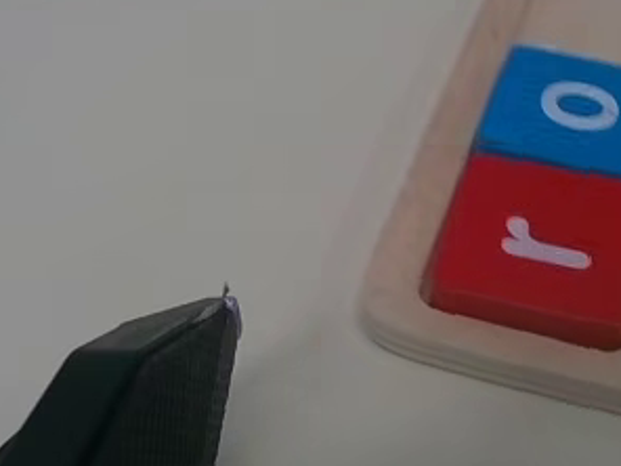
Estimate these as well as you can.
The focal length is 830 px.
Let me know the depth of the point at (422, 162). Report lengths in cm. Somewhere near 14.7cm.
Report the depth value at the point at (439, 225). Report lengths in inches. Somewhere near 5.3in.
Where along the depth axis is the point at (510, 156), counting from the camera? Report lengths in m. The point at (510, 156) sits about 0.134m away.
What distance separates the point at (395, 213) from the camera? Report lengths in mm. It's roughly 140mm from the lens.
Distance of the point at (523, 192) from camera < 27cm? yes
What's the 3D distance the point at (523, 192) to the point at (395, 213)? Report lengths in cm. Around 2.3cm, point to point.
